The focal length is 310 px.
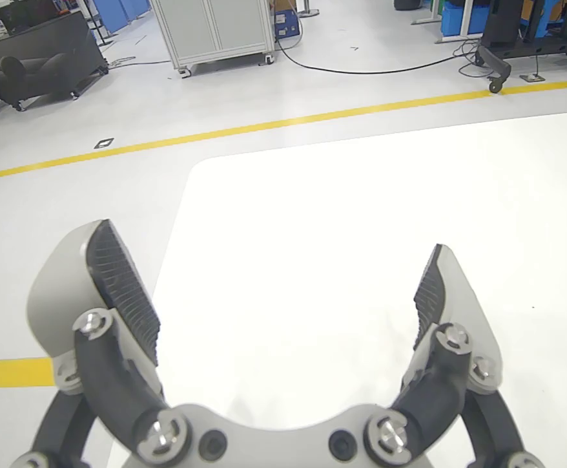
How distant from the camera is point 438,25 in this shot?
2859 millimetres

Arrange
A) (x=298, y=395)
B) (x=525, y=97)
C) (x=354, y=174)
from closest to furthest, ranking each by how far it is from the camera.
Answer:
1. (x=298, y=395)
2. (x=354, y=174)
3. (x=525, y=97)

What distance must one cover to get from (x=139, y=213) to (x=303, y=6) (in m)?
4.378

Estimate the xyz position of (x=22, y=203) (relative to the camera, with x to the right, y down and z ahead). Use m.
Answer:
(-1.550, -0.178, 1.775)

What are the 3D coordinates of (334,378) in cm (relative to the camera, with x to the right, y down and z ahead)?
(3.9, 10.8, 23.0)

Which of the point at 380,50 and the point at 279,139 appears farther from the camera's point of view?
the point at 380,50

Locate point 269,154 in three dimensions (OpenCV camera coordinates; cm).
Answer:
(-2.0, -11.5, 44.4)

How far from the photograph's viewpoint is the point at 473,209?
1.043 ft

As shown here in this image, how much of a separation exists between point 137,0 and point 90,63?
3.813 m

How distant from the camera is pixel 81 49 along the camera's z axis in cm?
297.8

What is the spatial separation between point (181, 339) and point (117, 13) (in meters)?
6.951

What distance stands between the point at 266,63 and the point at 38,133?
6.775 ft

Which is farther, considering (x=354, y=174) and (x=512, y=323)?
(x=354, y=174)

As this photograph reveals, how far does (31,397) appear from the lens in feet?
3.122

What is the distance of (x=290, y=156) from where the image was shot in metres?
0.432

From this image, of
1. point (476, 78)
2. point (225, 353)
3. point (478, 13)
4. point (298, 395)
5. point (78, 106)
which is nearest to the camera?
point (298, 395)

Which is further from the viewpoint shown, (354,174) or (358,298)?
(354,174)

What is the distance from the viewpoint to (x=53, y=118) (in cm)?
268.6

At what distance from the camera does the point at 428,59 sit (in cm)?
231.2

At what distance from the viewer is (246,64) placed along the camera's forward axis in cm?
282.4

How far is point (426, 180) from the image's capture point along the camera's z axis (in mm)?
358

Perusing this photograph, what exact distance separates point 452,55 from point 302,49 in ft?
4.474

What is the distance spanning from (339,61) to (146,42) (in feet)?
10.167
